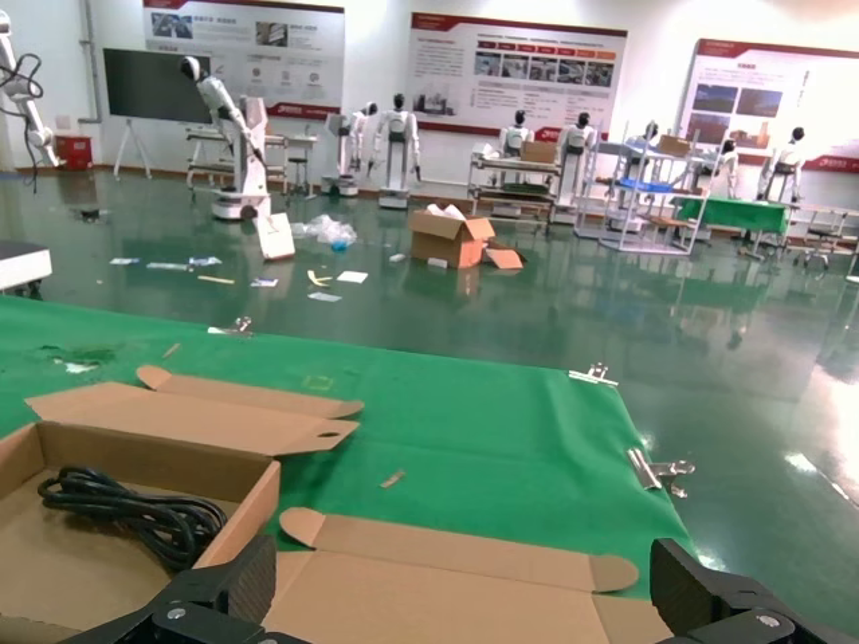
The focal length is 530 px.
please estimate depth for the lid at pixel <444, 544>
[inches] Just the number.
17.8
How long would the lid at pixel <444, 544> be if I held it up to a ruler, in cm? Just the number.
28.4
